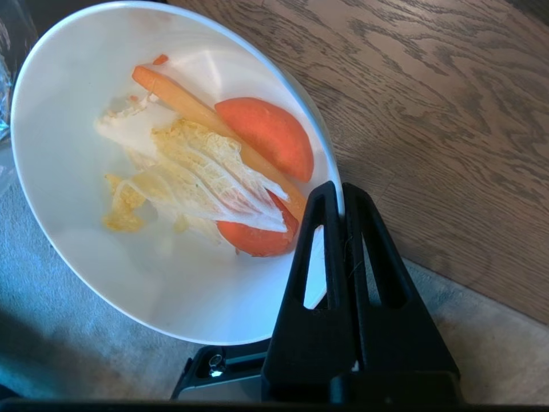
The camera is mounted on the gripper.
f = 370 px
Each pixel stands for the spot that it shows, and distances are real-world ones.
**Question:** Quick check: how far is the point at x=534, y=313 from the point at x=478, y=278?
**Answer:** About 15.2 cm

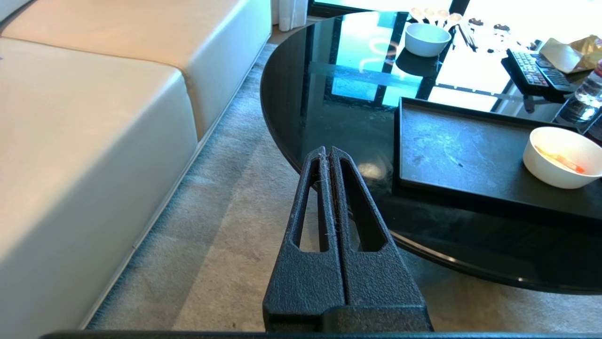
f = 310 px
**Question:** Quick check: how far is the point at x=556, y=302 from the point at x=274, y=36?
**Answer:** About 200.3 cm

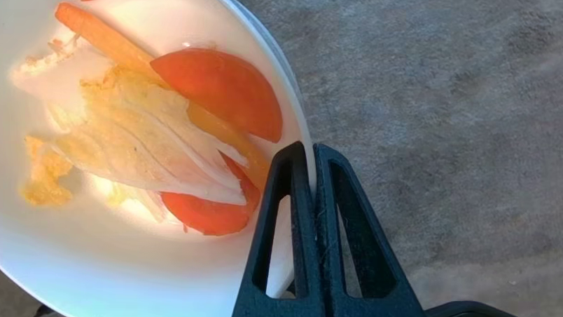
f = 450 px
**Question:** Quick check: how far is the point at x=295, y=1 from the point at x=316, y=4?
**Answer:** About 3.4 cm

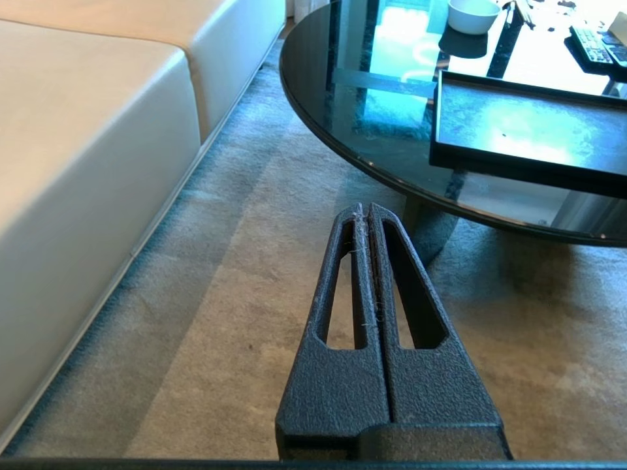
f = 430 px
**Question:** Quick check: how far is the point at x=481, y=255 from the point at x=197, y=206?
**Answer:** About 76.3 cm

